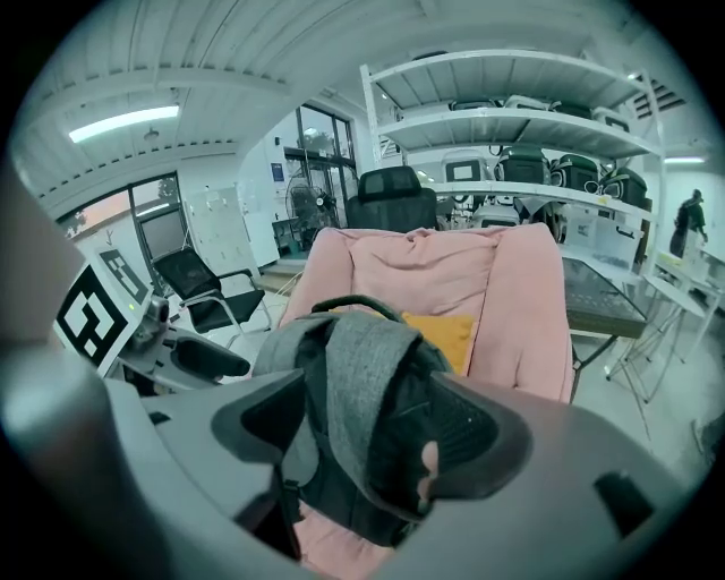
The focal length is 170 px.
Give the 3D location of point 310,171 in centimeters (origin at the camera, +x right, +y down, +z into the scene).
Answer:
(-162.7, -351.1, 440.0)

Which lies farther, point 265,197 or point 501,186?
point 265,197

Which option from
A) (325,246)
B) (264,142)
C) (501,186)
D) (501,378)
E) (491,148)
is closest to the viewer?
(501,378)

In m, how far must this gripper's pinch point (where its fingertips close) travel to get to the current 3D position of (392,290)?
0.333

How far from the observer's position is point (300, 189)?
377.8 cm

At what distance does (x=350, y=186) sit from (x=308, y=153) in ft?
6.933

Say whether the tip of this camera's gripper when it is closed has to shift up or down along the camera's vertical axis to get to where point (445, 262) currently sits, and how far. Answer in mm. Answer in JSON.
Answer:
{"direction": "up", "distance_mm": 114}

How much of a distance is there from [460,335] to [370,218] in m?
0.844

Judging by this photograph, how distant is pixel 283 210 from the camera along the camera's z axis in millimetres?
3712

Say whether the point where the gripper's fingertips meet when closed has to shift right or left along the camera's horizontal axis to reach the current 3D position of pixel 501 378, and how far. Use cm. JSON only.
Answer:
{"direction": "right", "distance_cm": 24.9}

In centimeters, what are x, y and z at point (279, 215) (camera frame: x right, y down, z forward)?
(-204.4, -174.2, 363.2)

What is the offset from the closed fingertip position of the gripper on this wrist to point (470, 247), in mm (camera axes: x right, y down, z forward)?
(243, -147, 238)

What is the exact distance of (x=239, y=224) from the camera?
8.577ft

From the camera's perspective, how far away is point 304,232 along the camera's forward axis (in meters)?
4.097

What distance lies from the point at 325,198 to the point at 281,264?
2.158 m

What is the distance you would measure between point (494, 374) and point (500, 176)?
1.201 meters

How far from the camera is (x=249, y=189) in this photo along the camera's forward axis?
108.02 inches

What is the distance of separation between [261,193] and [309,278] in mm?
4016

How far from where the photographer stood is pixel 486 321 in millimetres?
314

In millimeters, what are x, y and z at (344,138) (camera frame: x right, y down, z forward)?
(-770, -5636, 5175)

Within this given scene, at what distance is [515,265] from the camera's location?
282 millimetres

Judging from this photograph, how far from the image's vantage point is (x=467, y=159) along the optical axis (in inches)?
33.41

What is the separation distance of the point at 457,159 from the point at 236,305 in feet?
6.260

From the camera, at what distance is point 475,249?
0.340 metres

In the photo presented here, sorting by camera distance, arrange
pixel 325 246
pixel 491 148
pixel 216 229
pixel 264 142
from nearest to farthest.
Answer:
pixel 325 246
pixel 491 148
pixel 216 229
pixel 264 142

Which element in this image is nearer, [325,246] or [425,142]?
[325,246]

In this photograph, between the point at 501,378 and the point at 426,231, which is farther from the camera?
the point at 426,231
